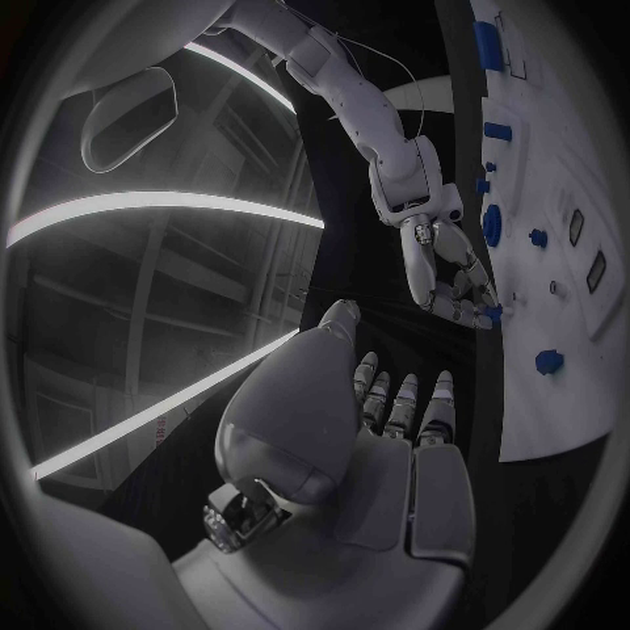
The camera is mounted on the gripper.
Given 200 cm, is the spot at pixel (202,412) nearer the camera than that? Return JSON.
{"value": true}
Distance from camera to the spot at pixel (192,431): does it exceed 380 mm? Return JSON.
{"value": true}
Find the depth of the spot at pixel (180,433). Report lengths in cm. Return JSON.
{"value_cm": 69.6}
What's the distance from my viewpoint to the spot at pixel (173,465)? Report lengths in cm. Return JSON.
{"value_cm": 57.3}
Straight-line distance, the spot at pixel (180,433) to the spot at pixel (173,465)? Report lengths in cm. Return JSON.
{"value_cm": 14.8}
